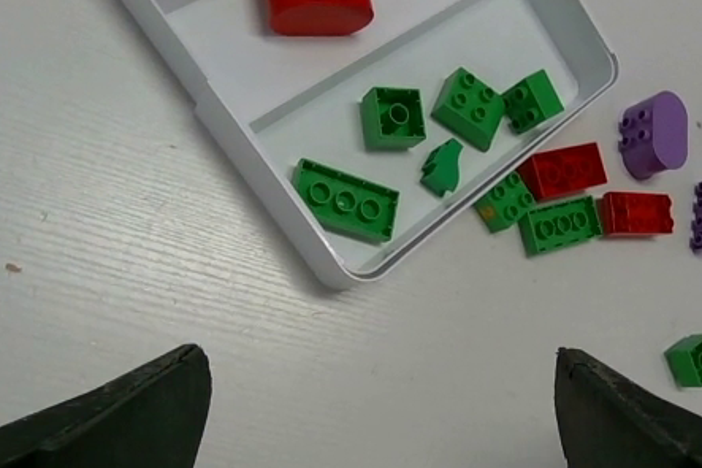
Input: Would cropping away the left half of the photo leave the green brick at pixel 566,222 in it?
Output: yes
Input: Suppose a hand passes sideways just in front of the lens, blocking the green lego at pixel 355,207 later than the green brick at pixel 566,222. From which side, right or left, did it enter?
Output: right
